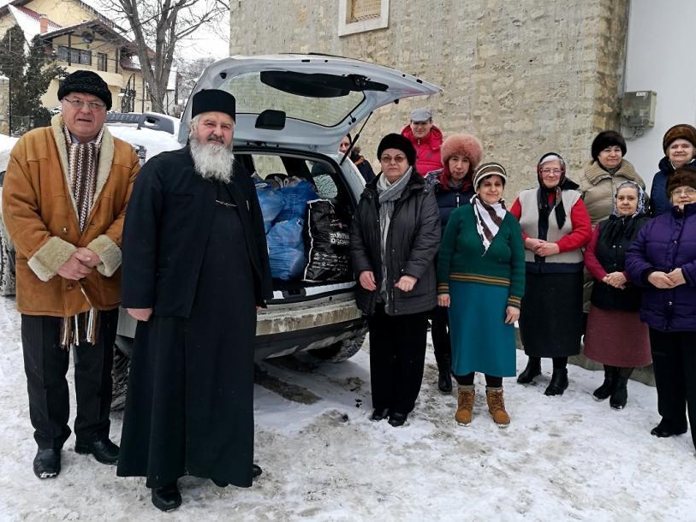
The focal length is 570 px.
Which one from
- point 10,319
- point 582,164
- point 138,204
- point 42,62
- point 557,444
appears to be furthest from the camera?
point 42,62

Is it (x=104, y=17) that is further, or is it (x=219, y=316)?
(x=104, y=17)

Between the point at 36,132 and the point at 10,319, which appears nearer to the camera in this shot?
the point at 36,132

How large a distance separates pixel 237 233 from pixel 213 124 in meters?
0.51

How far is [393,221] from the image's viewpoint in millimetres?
3418

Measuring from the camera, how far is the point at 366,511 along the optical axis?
259 centimetres

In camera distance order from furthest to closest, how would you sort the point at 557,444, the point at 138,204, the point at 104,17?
the point at 104,17, the point at 557,444, the point at 138,204

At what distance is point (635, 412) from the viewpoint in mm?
3785

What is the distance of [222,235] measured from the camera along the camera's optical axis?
2.59 m

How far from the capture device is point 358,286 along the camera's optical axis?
3550 mm

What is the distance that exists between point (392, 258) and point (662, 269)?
1.52 meters

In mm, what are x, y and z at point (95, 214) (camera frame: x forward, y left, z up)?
(2784, 1214, 224)

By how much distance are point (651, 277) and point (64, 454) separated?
3.30 meters

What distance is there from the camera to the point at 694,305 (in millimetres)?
3056

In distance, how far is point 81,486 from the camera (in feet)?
8.92

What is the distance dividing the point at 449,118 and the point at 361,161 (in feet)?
13.3

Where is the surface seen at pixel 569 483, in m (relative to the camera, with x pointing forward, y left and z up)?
(2.89, -1.13, -1.14)

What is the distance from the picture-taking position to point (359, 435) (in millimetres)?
3380

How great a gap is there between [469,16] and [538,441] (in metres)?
7.22

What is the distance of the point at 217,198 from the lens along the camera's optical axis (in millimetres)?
2613

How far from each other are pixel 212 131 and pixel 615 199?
8.66 feet

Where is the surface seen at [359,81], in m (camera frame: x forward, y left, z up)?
(3.34, -0.07, 1.05)
